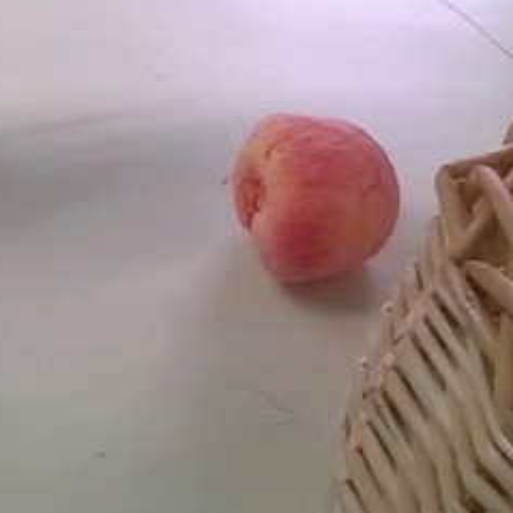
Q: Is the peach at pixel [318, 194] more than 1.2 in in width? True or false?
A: true
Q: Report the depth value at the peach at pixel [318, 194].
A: ~282 mm
